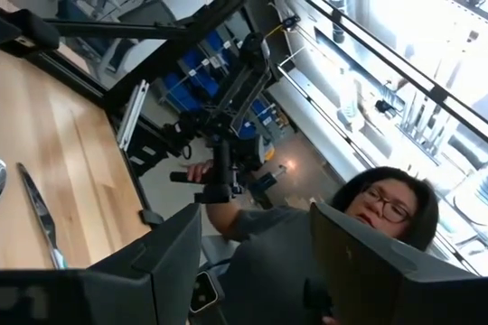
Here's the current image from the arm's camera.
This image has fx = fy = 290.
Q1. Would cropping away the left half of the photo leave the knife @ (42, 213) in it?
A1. no

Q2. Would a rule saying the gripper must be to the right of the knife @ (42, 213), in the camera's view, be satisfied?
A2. yes

